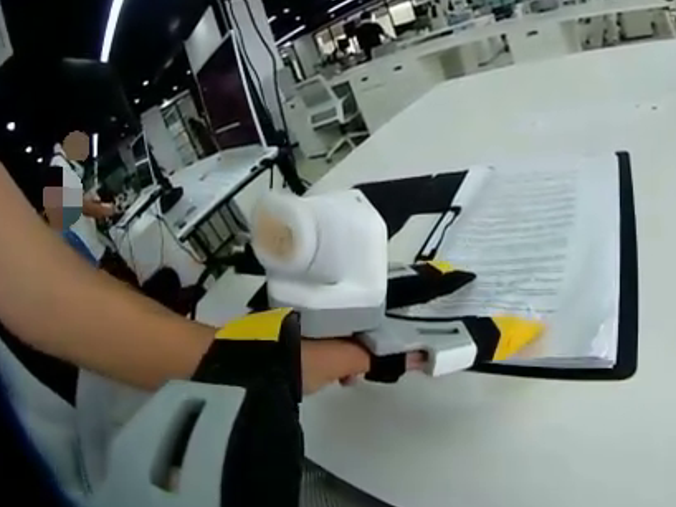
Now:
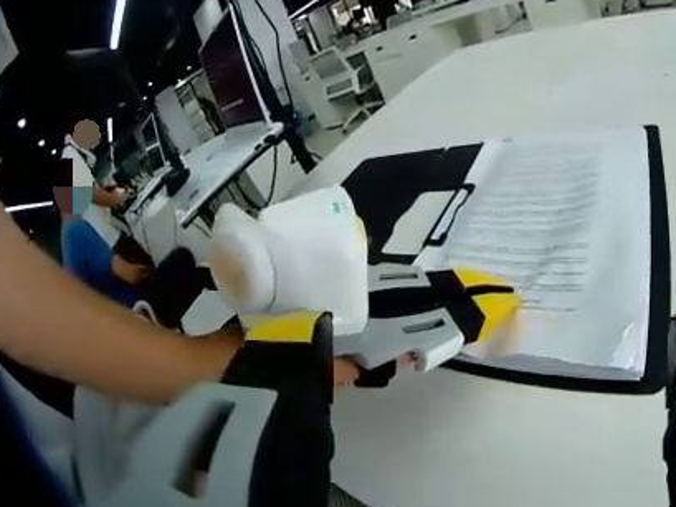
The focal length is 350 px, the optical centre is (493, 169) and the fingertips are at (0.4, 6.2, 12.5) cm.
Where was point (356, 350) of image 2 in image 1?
[367, 328]
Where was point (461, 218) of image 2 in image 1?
[450, 236]
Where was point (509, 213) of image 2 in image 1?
[494, 231]
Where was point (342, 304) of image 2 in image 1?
[367, 280]
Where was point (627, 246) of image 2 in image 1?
[599, 256]
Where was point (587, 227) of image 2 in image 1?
[564, 241]
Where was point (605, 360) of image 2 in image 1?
[583, 352]
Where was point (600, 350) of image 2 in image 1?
[579, 344]
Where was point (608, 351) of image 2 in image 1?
[586, 344]
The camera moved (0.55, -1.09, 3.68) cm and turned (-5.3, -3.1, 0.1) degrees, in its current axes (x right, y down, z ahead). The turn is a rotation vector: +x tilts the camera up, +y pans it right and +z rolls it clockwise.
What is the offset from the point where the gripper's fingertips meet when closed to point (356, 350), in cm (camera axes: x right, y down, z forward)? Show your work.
Same point in image 1: (367, 328)
Lens distortion: too large to triangulate
Depth by eye ~ 15.2 cm
Right of the camera ~ -7.1 cm
Down from the camera ~ 9.3 cm
From the fingertips = (right, down, depth) - fingertips = (-7.1, 9.3, 15.2) - (0.4, 6.2, 12.5) = (-7.5, 3.1, 2.7) cm
Would the fingertips close on that exact spot? no
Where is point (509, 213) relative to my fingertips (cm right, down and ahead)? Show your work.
Same point in image 1: (494, 231)
Lens distortion: small
Corrected for the turn = (494, 231) rotated by (5.3, 3.1, -0.1) degrees = (513, 198)
Parallax in y = 198 - 213 = -15 px
Pixels from centre = 198 - 169 = 29 px
Depth = (focal length * move down - pixels from centre * move ahead) / parallax = (350 * (-1.09) - 29 * 3.68) / (-15) = (-381.5 - 106.72) / (-15) = -488.22 / (-15) = 32.5 cm
Right of the camera = (x - centre x) * depth / focal length = (509 - 493) * 32.5 / 350 = 1.5 cm
Down from the camera = (y - centre y) * depth / focal length = (213 - 169) * 32.5 / 350 = 4.1 cm
From the fingertips = (right, down, depth) - fingertips = (1.5, 4.1, 32.5) - (0.4, 6.2, 12.5) = (1.1, -2.1, 20.0) cm
Would the fingertips close on that exact spot? no
